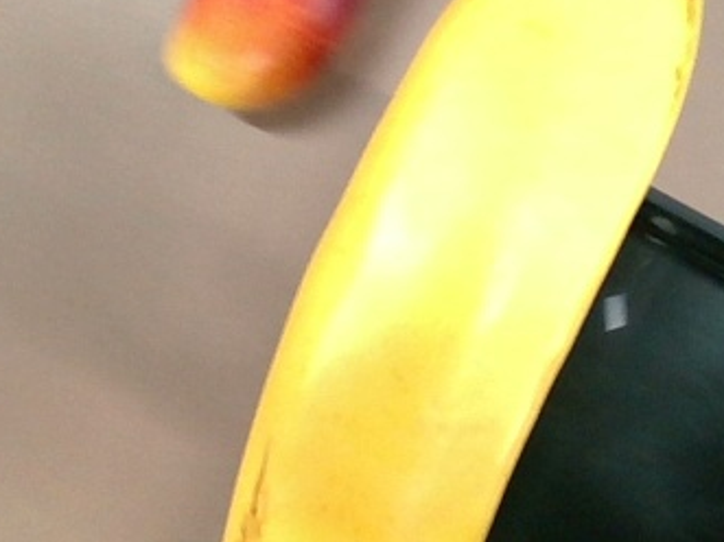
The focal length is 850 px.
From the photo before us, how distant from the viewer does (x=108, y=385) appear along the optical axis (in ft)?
1.338

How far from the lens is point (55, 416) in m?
0.417

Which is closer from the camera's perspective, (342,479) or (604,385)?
(342,479)

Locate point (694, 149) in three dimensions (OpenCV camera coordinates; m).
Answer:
(0.133, -0.048, 0.335)

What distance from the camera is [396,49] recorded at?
35.8 cm

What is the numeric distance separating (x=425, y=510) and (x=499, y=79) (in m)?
0.054

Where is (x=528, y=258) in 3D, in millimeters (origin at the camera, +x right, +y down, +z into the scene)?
(20, -1, 100)

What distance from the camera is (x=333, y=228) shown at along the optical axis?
11.2cm

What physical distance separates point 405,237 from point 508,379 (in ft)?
0.070

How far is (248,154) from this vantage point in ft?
1.245

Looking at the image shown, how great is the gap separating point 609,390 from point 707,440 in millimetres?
45

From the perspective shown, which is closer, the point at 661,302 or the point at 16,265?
the point at 661,302

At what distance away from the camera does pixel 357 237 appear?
0.106 m

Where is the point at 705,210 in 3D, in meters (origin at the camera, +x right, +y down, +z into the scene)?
(0.138, -0.024, 0.336)

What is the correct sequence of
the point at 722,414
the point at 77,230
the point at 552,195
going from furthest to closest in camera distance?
the point at 77,230
the point at 722,414
the point at 552,195

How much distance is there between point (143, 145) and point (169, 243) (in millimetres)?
46

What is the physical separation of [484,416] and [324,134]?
0.916 ft

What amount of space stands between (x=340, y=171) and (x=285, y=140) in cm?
2.8

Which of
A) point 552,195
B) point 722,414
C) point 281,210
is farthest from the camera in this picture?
point 281,210

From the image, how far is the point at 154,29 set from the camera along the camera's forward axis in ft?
1.263

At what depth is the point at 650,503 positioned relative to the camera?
0.348 meters

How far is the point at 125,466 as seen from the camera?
0.410m

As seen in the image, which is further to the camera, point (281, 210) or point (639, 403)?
point (281, 210)
